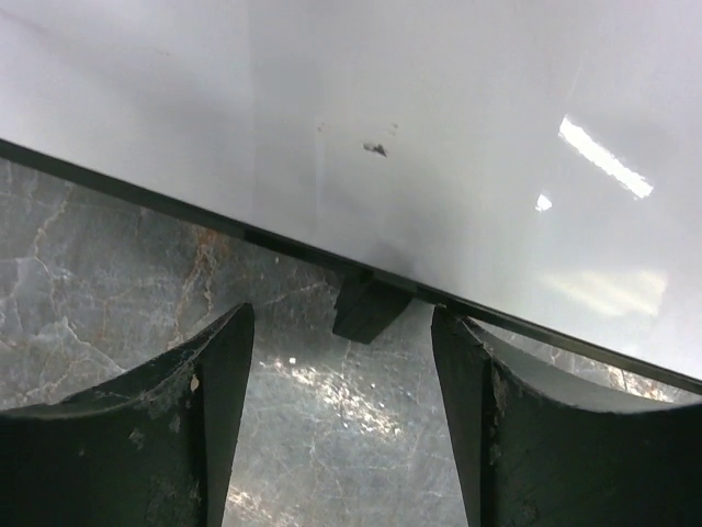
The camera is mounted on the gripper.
<question>Is the surface at <48, 387> at a shallower depth than the surface at <495, 499>? Reply YES or NO.</question>
<answer>NO.</answer>
<question>Is the surface at <366, 284> at a shallower depth than the surface at <351, 473>? Reply YES or NO.</question>
<answer>YES.</answer>
<question>Is the surface at <690, 346> at a shallower depth than the surface at <95, 327>? Reply YES or NO.</question>
<answer>YES.</answer>
<question>How far into the scene is the surface at <313, 299>, counting from the camera? Tell me briefly.</question>
<answer>From where the picture was taken, the surface at <313, 299> is about 0.154 m away.</answer>
<question>Give the 3D distance separating the surface at <95, 327> and the surface at <351, 473>. Tell me briefly.</question>
<answer>From the surface at <95, 327> to the surface at <351, 473> it is 0.111 m.</answer>
<question>Judging from the image, how far is the surface at <690, 346> from the surface at <313, 299>? Tell me briefly.</question>
<answer>The distance of the surface at <690, 346> from the surface at <313, 299> is about 0.120 m.</answer>
<question>How far from the surface at <495, 499> is the surface at <48, 387>? Tell me briefly.</question>
<answer>As the crow flies, the surface at <48, 387> to the surface at <495, 499> is 0.154 m.</answer>
